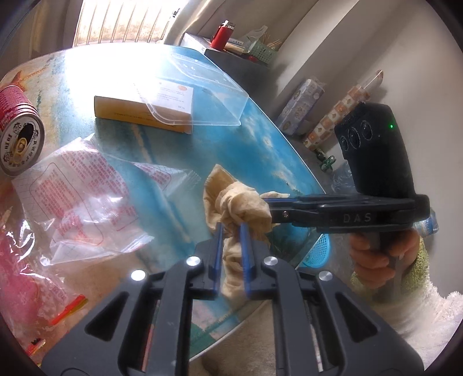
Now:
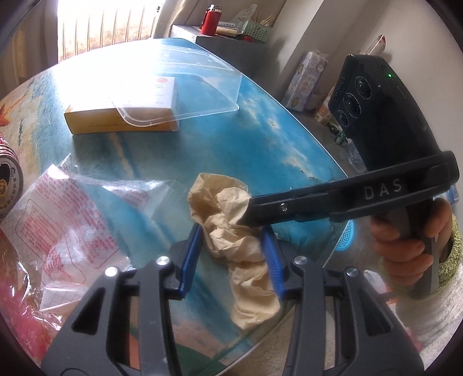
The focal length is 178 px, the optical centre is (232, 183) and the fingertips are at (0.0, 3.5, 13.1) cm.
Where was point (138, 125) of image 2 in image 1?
[163, 122]
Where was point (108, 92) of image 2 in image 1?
[134, 87]
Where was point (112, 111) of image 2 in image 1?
[140, 105]
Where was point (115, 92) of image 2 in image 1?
[142, 89]
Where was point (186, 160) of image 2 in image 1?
[196, 159]
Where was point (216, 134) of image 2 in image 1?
[220, 142]
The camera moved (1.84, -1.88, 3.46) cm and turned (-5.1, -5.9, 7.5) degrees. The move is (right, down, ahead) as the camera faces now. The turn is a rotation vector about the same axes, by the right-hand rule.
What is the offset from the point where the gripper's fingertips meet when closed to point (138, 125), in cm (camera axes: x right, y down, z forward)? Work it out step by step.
In image 1: (163, 122)
Lens distortion: too large to triangulate
Depth ≈ 12.7 cm
Right of the camera ≈ -7.9 cm
Down from the camera ≈ -4.9 cm
Offset = (right, down, depth) − fingertips = (-7.9, -4.9, 12.7) − (0.0, 3.5, 13.1) = (-7.9, -8.4, -0.4) cm
Is that point where the fingertips would close? no
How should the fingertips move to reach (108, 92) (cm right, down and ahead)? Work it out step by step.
In image 1: (134, 87)
Lens distortion: too large to triangulate
Depth ≈ 13.2 cm
Right of the camera ≈ -12.9 cm
Down from the camera ≈ -9.5 cm
Offset = (right, down, depth) − fingertips = (-12.9, -9.5, 13.2) − (0.0, 3.5, 13.1) = (-12.9, -13.0, 0.1) cm
Is that point where the fingertips would close? no
